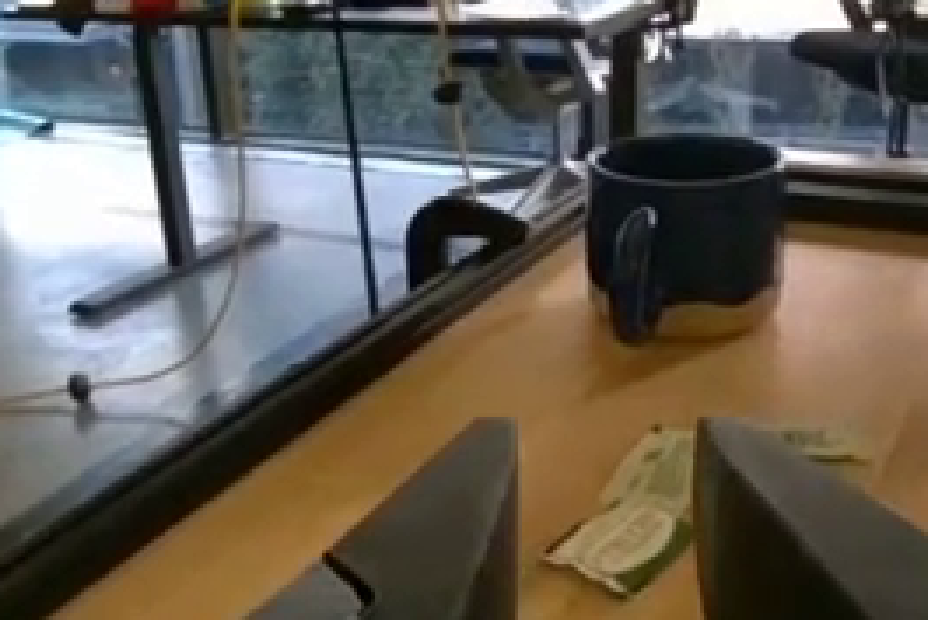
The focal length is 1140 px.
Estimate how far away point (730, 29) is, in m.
3.282
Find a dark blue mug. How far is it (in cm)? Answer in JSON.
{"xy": [688, 190], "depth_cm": 55.5}
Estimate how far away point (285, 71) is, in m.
3.934
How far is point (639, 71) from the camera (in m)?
2.603
